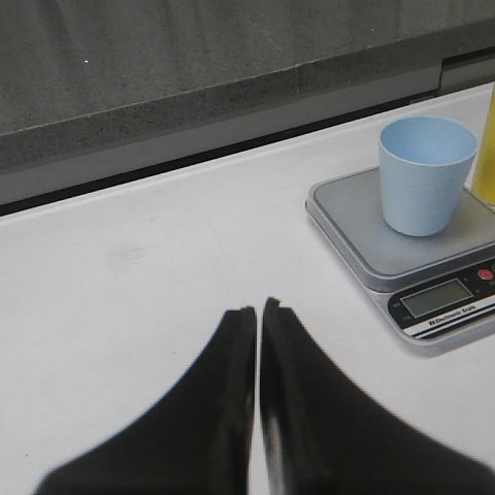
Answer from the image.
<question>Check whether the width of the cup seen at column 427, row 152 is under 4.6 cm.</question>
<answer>No</answer>
